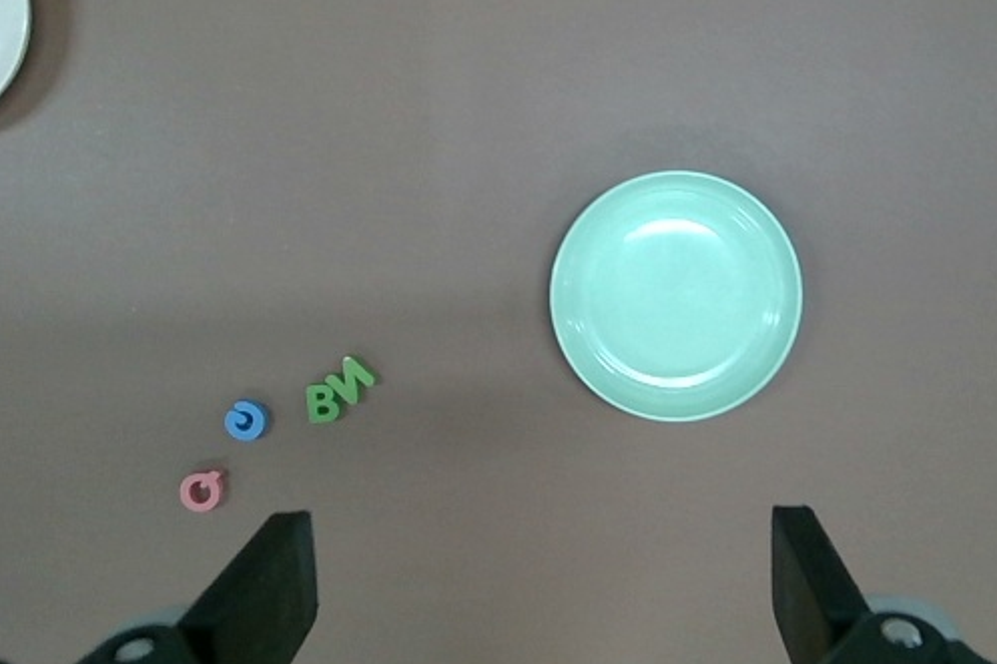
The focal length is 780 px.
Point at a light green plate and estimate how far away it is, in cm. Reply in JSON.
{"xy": [677, 285], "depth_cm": 63.2}
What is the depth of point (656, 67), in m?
0.626
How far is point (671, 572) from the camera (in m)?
0.646
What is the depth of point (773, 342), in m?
0.625
